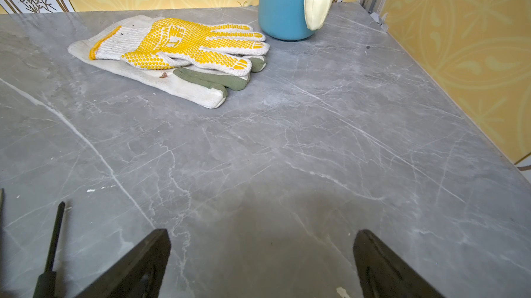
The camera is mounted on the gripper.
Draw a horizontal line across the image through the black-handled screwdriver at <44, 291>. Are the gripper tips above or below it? above
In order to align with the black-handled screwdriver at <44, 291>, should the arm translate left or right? left
